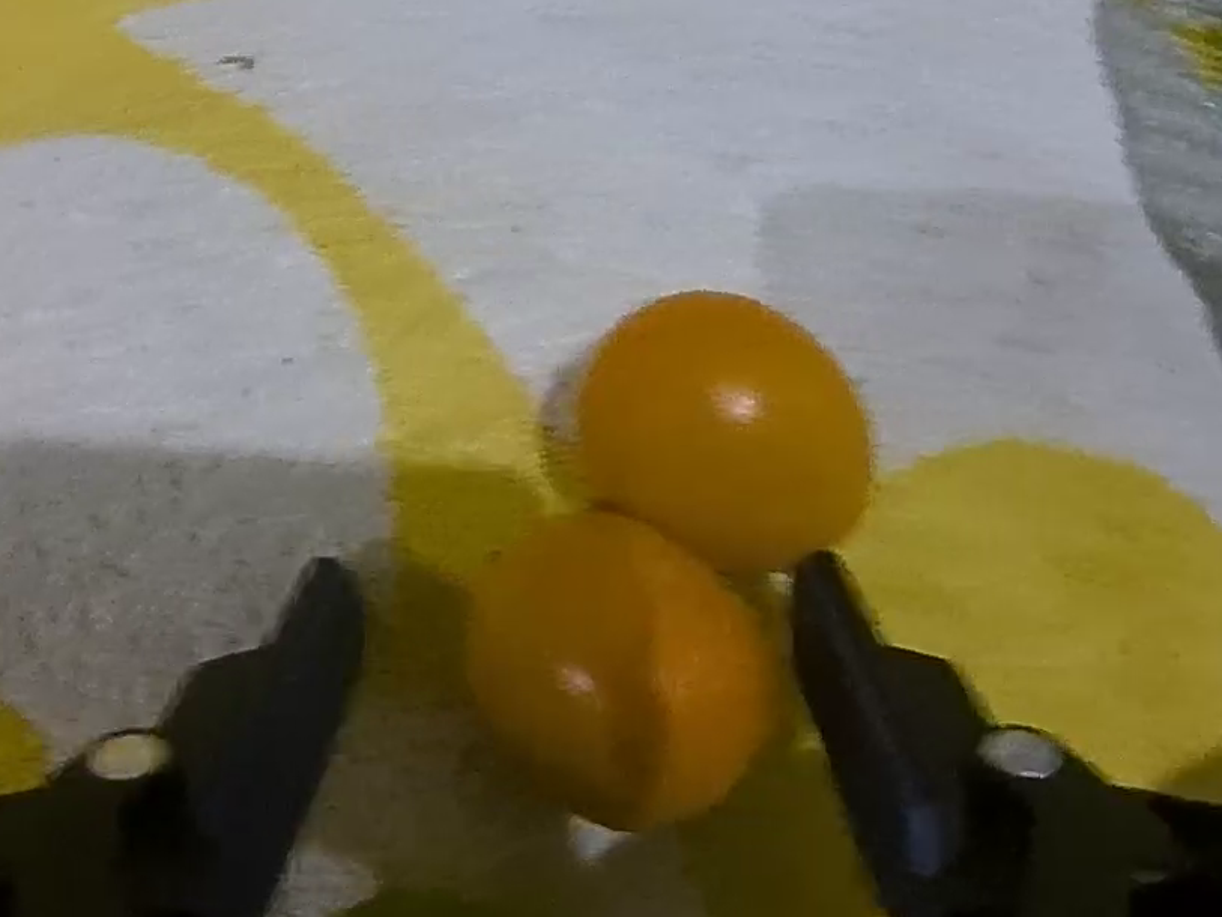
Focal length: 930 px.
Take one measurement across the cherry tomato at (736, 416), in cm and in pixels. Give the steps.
Physical size ~ 3.2 cm
Opposite edges: (670, 536), (790, 321)
Size in the image = sqrt((790 - 670)**2 + (536 - 321)**2) = 246 px
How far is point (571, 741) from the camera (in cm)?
9.4
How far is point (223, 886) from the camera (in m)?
0.066
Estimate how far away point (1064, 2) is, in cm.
18.1
